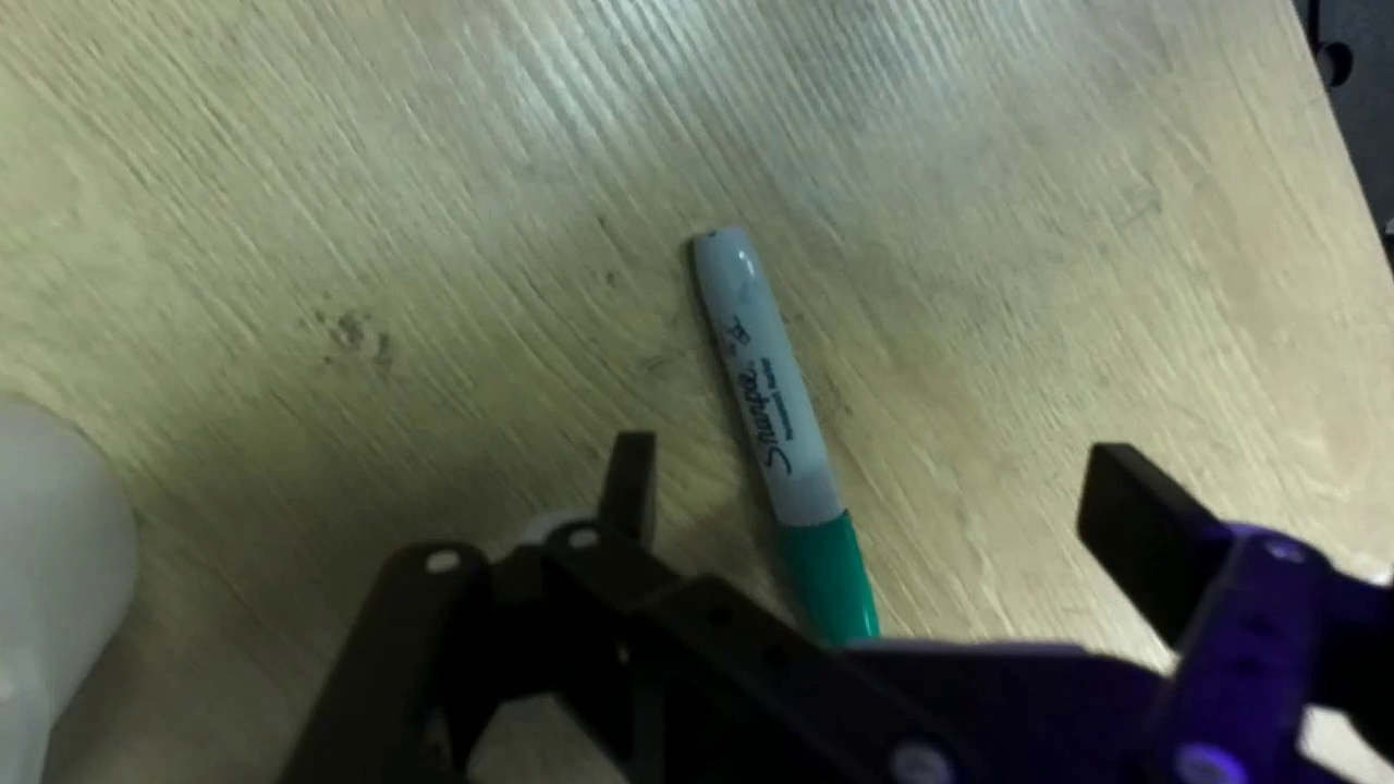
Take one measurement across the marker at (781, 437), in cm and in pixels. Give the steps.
Real size ≈ 2.0 cm
Edge pixels: (752, 446), (817, 426)
Size in pixels = √((817 - 752)² + (446 - 426)²) = 68 px
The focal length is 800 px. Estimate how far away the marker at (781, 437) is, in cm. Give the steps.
Distance from the camera = focal length · real size / size in pixels = 800 · 2.0 / 68 = 23.5 cm
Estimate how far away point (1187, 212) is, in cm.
26.1
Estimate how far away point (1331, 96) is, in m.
0.270
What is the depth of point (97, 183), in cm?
19.8
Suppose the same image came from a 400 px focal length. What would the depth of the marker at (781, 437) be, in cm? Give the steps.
Distance from the camera = focal length · real size / size in pixels = 400 · 2.0 / 68 = 11.8 cm
